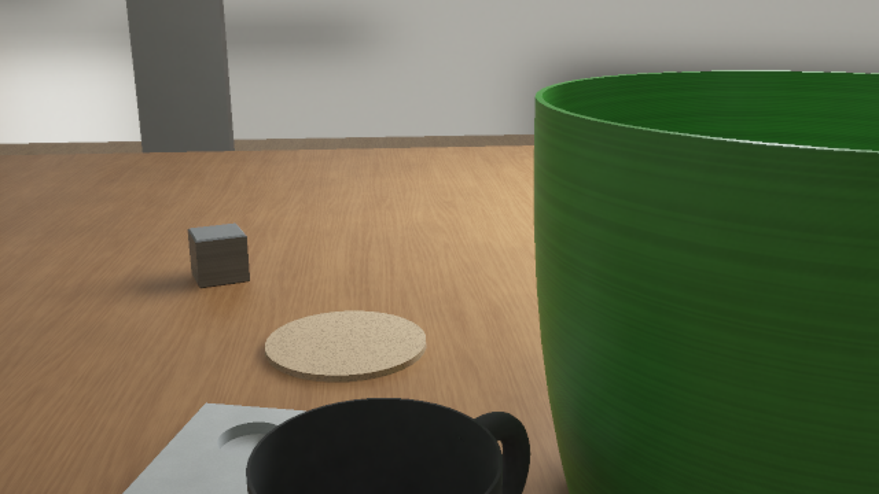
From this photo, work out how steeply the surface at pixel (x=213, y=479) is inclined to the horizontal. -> 0 deg.
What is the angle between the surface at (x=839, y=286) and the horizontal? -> 88 deg.
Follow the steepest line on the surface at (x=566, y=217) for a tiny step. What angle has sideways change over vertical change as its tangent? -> 2 deg.
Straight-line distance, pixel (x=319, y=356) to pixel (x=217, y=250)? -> 6.1 in.
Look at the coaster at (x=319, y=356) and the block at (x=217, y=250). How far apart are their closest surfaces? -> 3.6 in.
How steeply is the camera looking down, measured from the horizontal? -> 17 deg.
